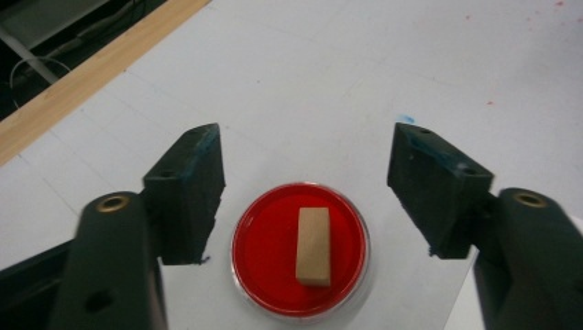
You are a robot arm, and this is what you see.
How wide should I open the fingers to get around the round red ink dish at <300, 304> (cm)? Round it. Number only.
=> 8
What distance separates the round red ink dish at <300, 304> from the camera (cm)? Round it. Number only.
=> 15
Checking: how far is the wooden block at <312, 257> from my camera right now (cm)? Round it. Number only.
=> 14
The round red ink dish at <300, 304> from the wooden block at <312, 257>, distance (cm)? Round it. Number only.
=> 3
